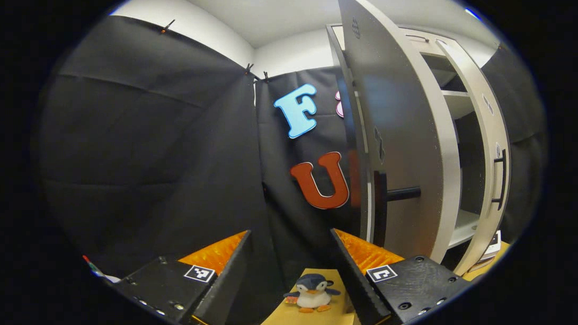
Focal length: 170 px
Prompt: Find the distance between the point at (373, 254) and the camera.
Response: about 3.5 inches

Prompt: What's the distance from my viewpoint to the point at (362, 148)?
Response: about 11.8 inches

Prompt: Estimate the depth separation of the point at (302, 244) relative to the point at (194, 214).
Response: about 13.3 inches

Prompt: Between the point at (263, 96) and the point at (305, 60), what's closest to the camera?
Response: the point at (263, 96)

